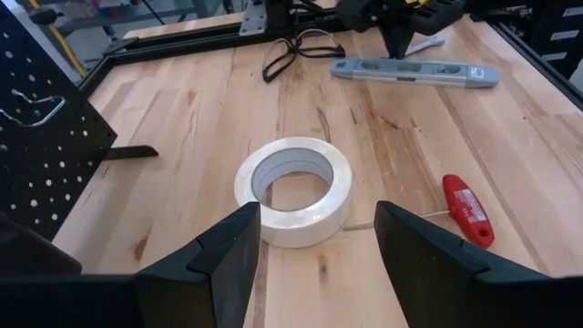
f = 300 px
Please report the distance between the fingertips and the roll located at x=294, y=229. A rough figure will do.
15 cm
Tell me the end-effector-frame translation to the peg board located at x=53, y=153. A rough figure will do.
27 cm to the left / 4 cm down / 20 cm forward
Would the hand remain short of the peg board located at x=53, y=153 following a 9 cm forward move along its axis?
yes
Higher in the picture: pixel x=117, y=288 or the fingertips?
the fingertips
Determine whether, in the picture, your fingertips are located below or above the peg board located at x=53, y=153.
below
